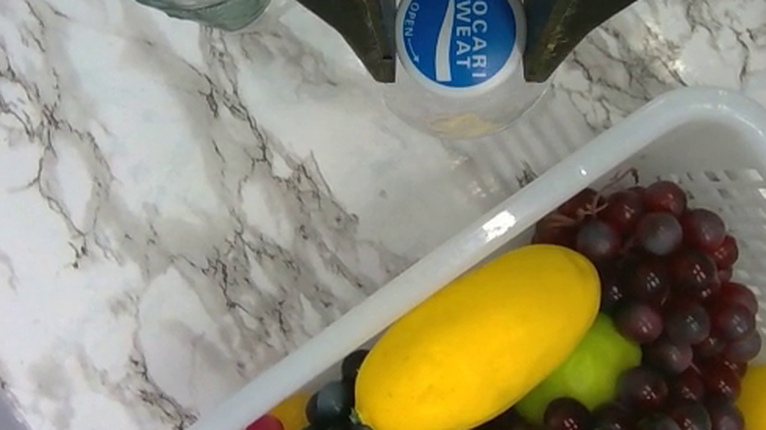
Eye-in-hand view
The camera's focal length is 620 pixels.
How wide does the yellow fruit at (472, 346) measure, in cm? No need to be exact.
Around 5 cm, I'd say.

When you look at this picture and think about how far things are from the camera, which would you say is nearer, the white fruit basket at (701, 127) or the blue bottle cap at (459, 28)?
Pretty sure it's the blue bottle cap.

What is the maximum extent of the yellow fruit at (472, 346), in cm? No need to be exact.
I'd put the yellow fruit at (472, 346) at 12 cm.

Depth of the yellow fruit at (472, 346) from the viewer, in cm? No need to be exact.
Maybe 24 cm.

